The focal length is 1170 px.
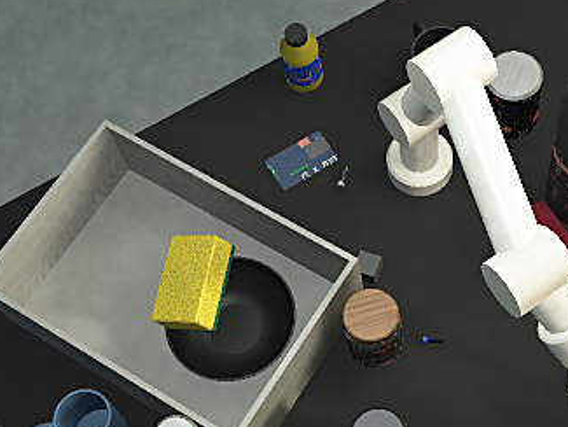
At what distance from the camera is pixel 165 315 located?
141.7cm

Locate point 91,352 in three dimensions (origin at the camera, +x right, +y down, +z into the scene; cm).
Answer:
(-22.1, 16.1, 137.3)

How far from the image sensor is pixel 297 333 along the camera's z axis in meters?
1.475

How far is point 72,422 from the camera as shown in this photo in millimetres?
1442

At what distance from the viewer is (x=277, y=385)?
1.339 meters

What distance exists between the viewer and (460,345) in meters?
1.442

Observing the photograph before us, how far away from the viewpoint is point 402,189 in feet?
5.032

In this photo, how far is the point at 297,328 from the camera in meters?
1.478

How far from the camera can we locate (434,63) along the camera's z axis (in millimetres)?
1198

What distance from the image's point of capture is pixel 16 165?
2.420m

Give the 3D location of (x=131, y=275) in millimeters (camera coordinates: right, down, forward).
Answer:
(-197, 81, 1539)
